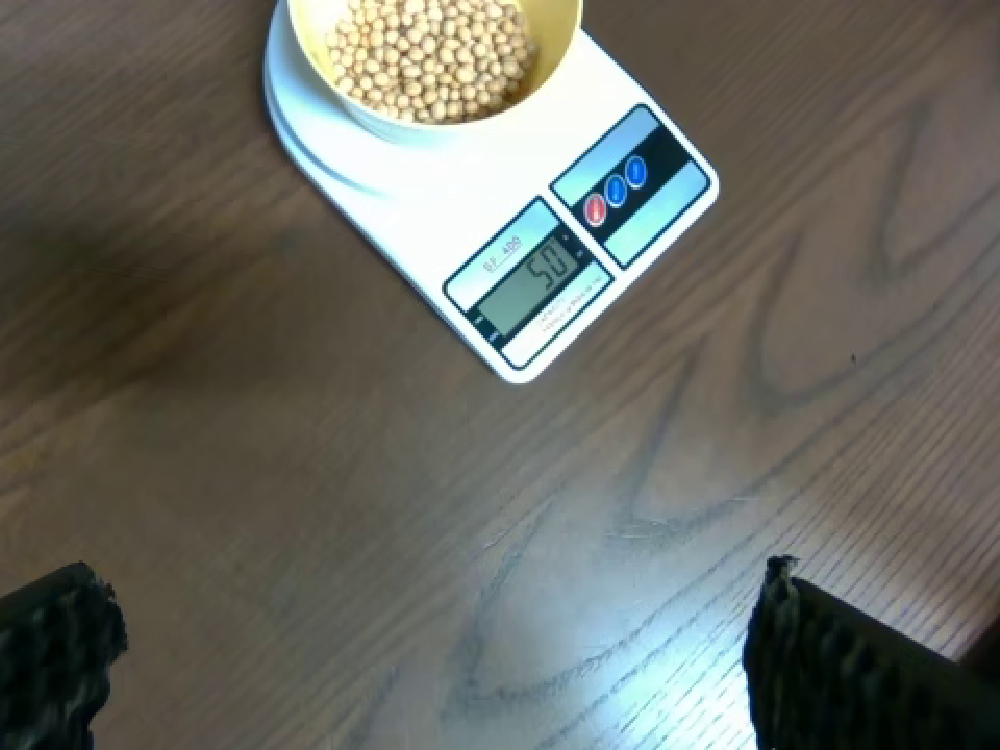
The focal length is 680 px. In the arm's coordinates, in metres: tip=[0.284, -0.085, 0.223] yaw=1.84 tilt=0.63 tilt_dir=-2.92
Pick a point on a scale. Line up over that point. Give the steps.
Scale: pixel (523, 217)
Spot straight below the gripper: (416, 529)
Gap right in the image ~ 0.048 m
Gap up in the image ~ 0.149 m
Image right, in the arm's axes = (cos(yaw), sin(yaw)) = (cos(1.84), sin(1.84)) = (-0.266, 0.964)
Image up, in the arm's axes = (-sin(yaw), cos(yaw)) = (-0.964, -0.266)
Move = gap right * image right + gap up * image up = 0.048 * (-0.266, 0.964) + 0.149 * (-0.964, -0.266) = (-0.156, 0.007) m
New position = tip + move = (0.284, -0.085) + (-0.156, 0.007) = (0.128, -0.078) m
Distance to move = sqrt((-0.156)**2 + 0.007**2) = 0.156 m
Lined up already (within 0.02 m)? 0.156 >= 0.02, so no
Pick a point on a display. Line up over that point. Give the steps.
Display: pixel (546, 269)
Spot straight below the gripper: (416, 529)
Gap right in the image ~ 0.060 m
Gap up in the image ~ 0.124 m
Image right, in the arm's axes = (cos(yaw), sin(yaw)) = (cos(1.84), sin(1.84)) = (-0.266, 0.964)
Image up, in the arm's axes = (-sin(yaw), cos(yaw)) = (-0.964, -0.266)
Move = gap right * image right + gap up * image up = 0.060 * (-0.266, 0.964) + 0.124 * (-0.964, -0.266) = (-0.135, 0.025) m
New position = tip + move = (0.284, -0.085) + (-0.135, 0.025) = (0.149, -0.060) m
Distance to move = sqrt((-0.135)**2 + 0.025**2) = 0.137 m
Lined up already (within 0.02 m)? 0.137 >= 0.02, so no
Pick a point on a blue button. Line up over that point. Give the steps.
Blue button: pixel (634, 169)
Spot straight below the gripper: (416, 529)
Gap right in the image ~ 0.105 m
Gap up in the image ~ 0.177 m
Image right, in the arm's axes = (cos(yaw), sin(yaw)) = (cos(1.84), sin(1.84)) = (-0.266, 0.964)
Image up, in the arm's axes = (-sin(yaw), cos(yaw)) = (-0.964, -0.266)
Move = gap right * image right + gap up * image up = 0.105 * (-0.266, 0.964) + 0.177 * (-0.964, -0.266) = (-0.199, 0.054) m
New position = tip + move = (0.284, -0.085) + (-0.199, 0.054) = (0.085, -0.031) m
Distance to move = sqrt((-0.199)**2 + 0.054**2) = 0.206 m
Lined up already (within 0.02 m)? 0.206 >= 0.02, so no
